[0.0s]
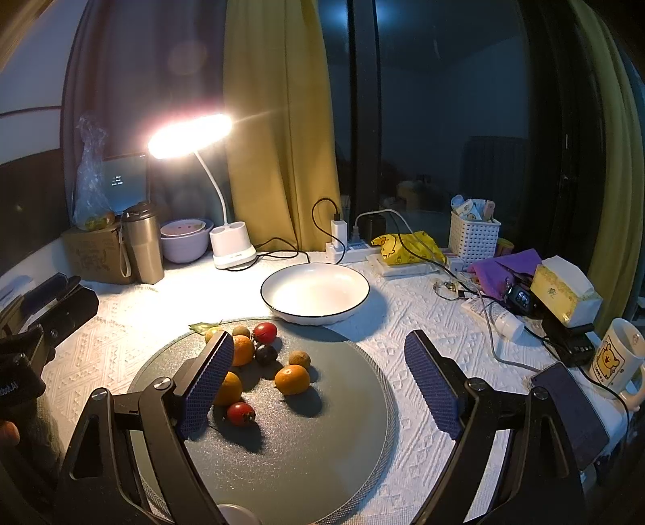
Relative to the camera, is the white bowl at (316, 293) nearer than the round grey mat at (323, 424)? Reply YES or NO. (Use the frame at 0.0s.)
NO
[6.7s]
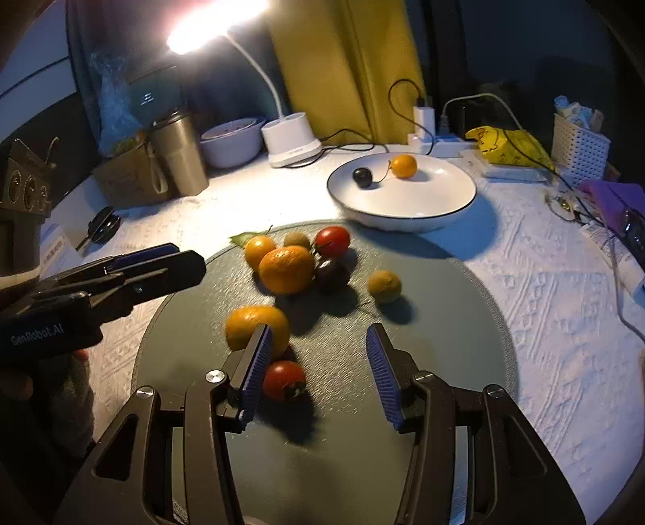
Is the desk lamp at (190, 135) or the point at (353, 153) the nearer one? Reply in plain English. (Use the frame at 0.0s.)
The desk lamp at (190, 135) is nearer the lens.
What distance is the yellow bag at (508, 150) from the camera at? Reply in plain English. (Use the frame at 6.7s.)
That's 254 mm.
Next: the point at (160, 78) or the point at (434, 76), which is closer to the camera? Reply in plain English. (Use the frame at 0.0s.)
The point at (160, 78) is in front.
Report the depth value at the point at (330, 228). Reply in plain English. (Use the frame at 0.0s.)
The point at (330, 228) sits about 577 mm away.
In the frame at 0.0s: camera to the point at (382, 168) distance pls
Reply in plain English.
The camera is 584 mm from the point at (382, 168).
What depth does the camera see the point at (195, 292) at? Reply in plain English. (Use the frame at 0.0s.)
About 430 mm.
